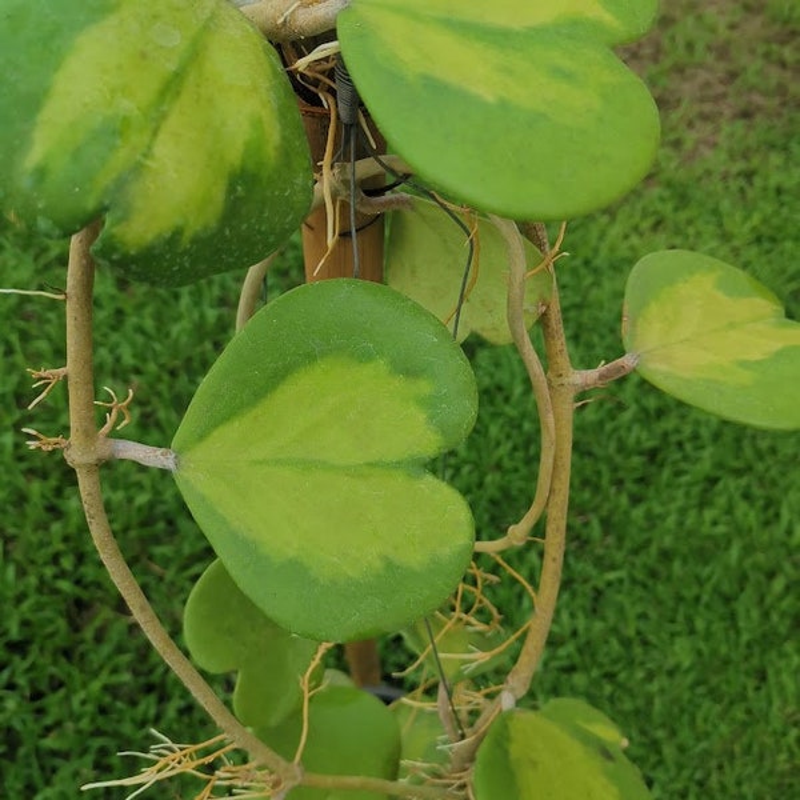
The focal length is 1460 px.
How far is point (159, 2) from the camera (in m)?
0.220
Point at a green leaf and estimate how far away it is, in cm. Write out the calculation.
Pixel: (334, 460)
Opposite edges: (331, 282), (336, 639)
Apparent span = sqrt((336 - 331)^2 + (639 - 282)^2) = 357 px
Physical span: about 6.1 cm
Depth = focal length * physical span / apparent span = 1460 * 6.1 / 357 = 24.9 cm
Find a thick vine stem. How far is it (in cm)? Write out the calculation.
Pixel: (98, 516)
Opposite edges: (74, 236), (286, 784)
Apparent span = sqrt((286 - 74)^2 + (784 - 236)^2) = 588 px
Physical span: about 10.4 cm
Depth = focal length * physical span / apparent span = 1460 * 10.4 / 588 = 25.8 cm
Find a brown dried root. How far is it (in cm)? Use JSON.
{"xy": [115, 411], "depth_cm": 27.2}
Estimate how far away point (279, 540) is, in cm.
24.6
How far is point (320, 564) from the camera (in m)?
0.245
